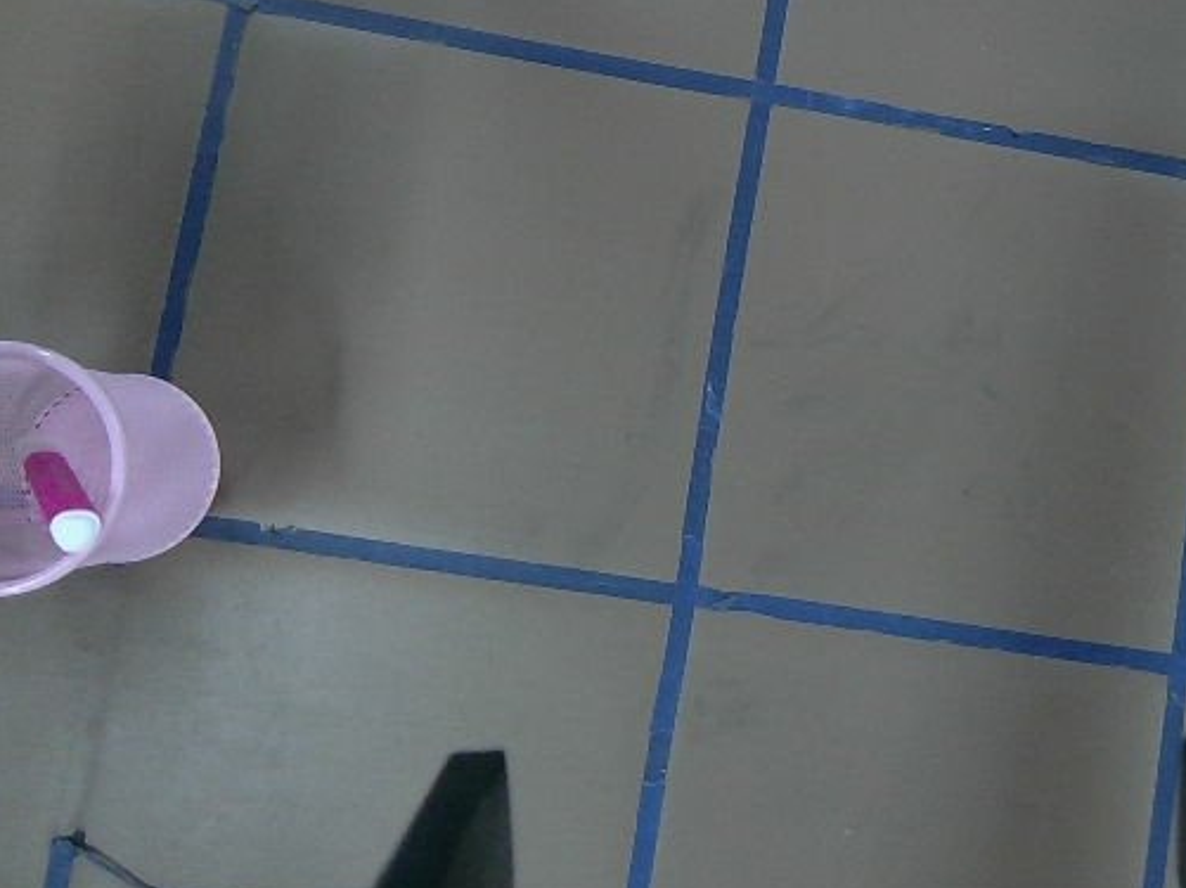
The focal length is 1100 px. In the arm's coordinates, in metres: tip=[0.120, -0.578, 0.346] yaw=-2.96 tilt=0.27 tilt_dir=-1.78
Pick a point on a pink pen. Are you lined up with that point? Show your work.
Pink pen: at (57, 491)
Going straight down, the gripper lands at: (709, 602)
Offset right in the image ≈ -0.241 m
Offset up in the image ≈ 0.053 m
Image right, in the arm's axes = (cos(yaw), sin(yaw)) = (cos(-2.96), sin(-2.96)) = (-0.984, -0.181)
Image up, in the arm's axes = (-sin(yaw), cos(yaw)) = (0.181, -0.984)
Move = offset right × image right + offset up × image up = -0.241 × (-0.984, -0.181) + 0.053 × (0.181, -0.984) = (0.247, -0.009) m
Target = tip + move = (0.120, -0.578) + (0.247, -0.009) = (0.367, -0.587) m
Distance to move = √(0.247² + (-0.009)²) = 0.247 m
Lined up (within 0.02 m)? 0.247 ≥ 0.02, so no
